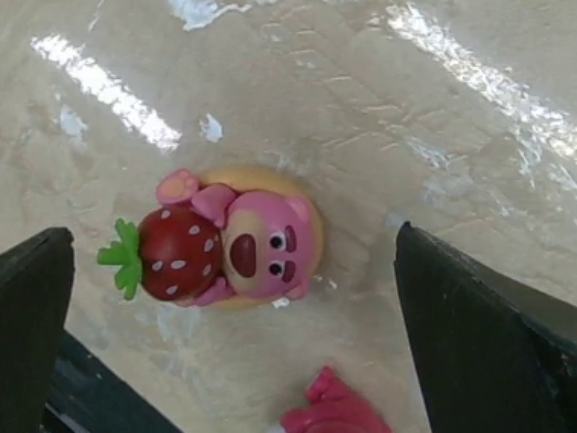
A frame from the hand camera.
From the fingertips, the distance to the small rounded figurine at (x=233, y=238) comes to 4.7 centimetres.
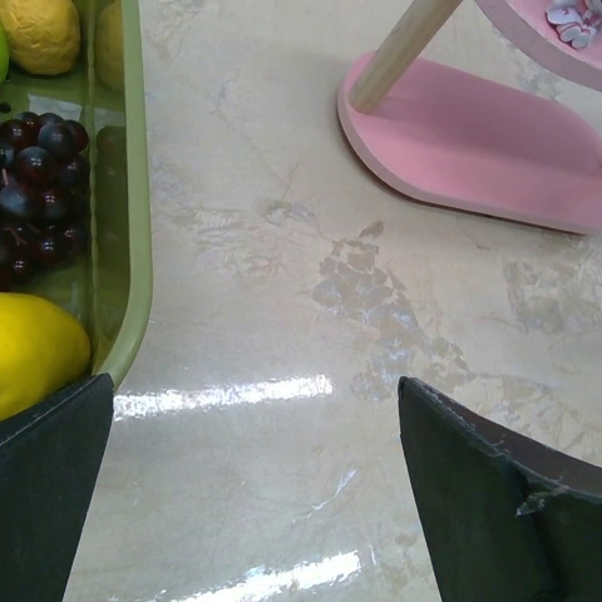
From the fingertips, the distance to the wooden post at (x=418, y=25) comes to 35.9 centimetres.
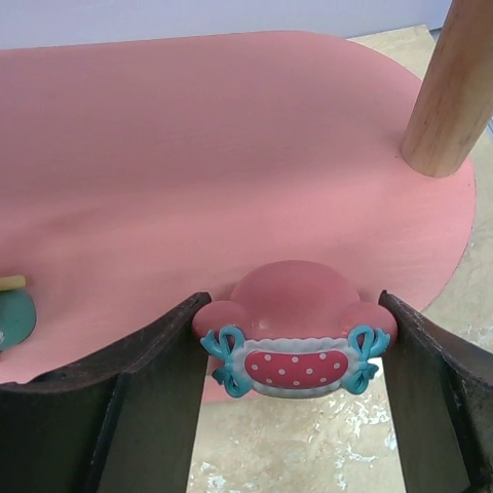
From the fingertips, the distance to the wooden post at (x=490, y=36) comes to 10.7 centimetres.
